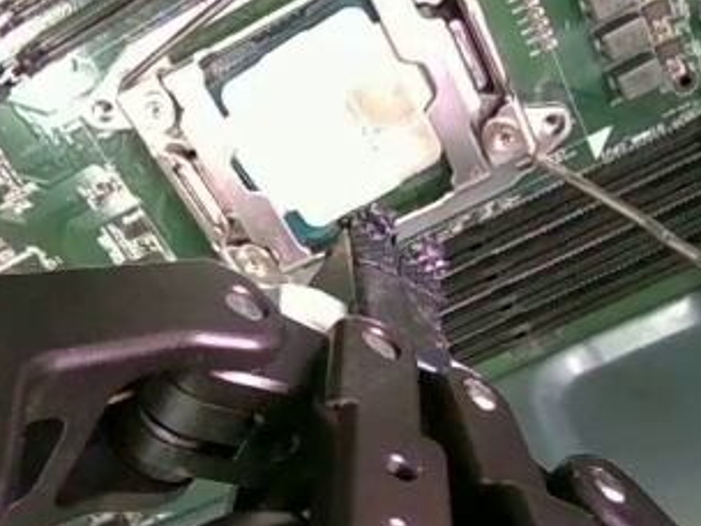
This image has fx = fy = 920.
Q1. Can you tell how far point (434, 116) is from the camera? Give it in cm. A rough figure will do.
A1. The depth is 22 centimeters.

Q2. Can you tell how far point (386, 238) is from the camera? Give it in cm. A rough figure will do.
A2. The depth is 16 centimeters.

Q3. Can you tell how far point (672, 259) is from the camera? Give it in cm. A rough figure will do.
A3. The depth is 25 centimeters.

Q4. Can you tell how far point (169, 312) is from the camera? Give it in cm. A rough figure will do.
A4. The depth is 10 centimeters.

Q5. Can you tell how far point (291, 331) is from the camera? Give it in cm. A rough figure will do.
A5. The depth is 12 centimeters.

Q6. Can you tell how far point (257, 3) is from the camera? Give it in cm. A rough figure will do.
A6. The depth is 21 centimeters.

